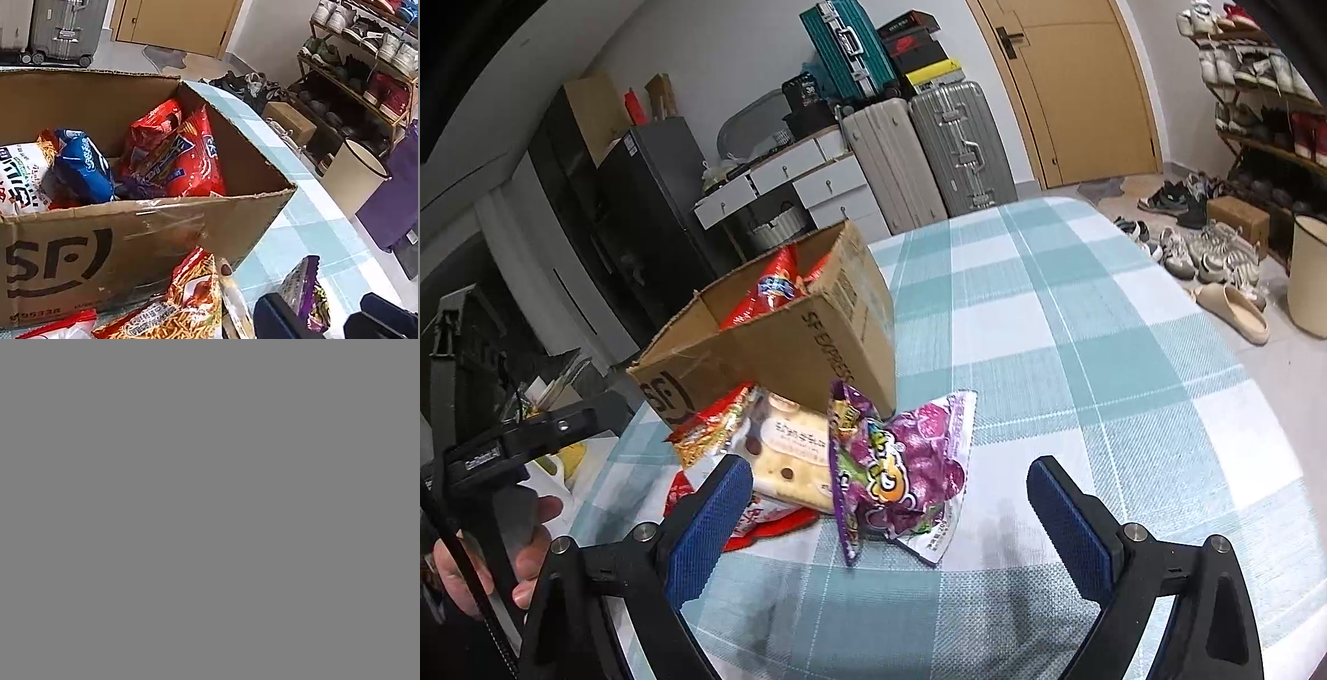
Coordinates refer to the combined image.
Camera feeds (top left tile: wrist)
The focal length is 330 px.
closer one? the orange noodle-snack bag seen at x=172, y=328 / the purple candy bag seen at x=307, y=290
The orange noodle-snack bag.

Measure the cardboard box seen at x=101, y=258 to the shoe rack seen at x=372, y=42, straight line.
Approx. 61.7 in.

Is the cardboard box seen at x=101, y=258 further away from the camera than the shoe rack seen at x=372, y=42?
No.

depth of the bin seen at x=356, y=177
Approx. 48.8 in.

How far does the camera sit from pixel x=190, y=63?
Approx. 85.4 in.

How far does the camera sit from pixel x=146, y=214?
Approx. 6.0 in.

